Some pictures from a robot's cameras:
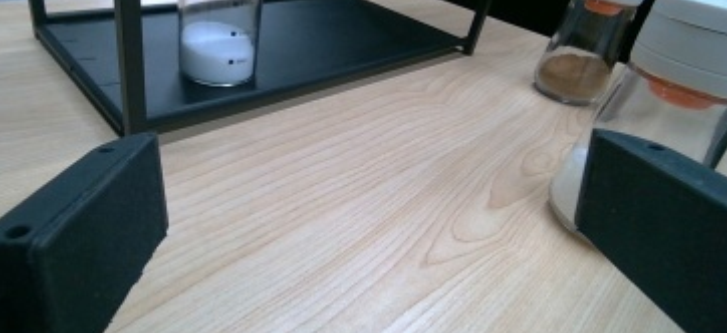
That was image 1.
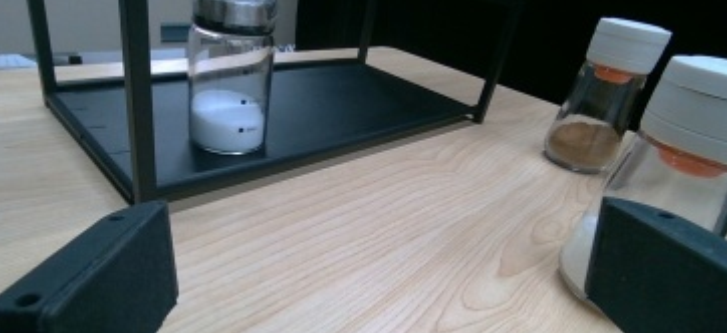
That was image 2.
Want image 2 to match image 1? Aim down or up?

down

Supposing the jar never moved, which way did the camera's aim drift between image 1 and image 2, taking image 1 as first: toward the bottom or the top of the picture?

the top

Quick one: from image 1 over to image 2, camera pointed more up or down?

up

